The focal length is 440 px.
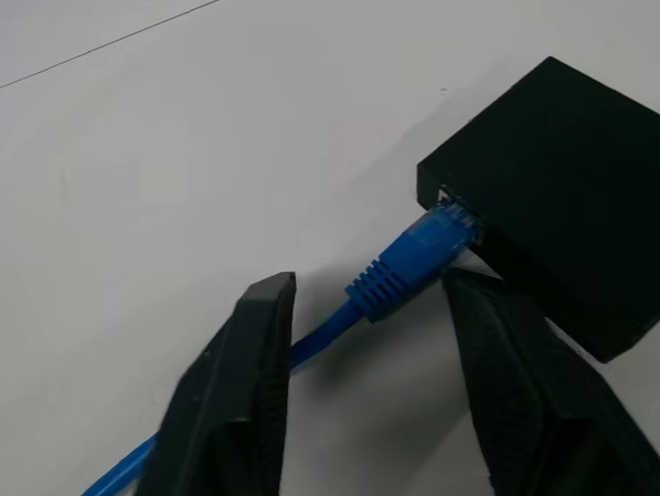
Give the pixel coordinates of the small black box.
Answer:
[570,202]

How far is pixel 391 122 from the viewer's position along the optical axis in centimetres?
13.0

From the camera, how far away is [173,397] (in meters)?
0.06

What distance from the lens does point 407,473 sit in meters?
0.09

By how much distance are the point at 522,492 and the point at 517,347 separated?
2.1 centimetres

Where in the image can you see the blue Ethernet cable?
(403, 272)

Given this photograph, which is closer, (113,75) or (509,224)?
(509,224)

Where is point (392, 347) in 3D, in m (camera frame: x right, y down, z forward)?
(0.015, 0.023, 0.103)

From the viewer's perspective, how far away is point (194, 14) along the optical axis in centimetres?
17.1

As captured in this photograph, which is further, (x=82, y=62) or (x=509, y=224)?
(x=82, y=62)

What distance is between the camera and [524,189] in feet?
0.31

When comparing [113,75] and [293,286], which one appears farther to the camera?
[113,75]

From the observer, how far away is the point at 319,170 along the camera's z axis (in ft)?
0.41

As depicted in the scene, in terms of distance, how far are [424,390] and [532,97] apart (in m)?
0.07

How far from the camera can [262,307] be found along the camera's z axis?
0.08 meters

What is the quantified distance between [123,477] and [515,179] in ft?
0.35

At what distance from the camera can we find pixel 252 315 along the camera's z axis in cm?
7.5

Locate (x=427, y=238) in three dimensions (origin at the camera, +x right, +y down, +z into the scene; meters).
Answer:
(0.021, -0.002, 0.094)
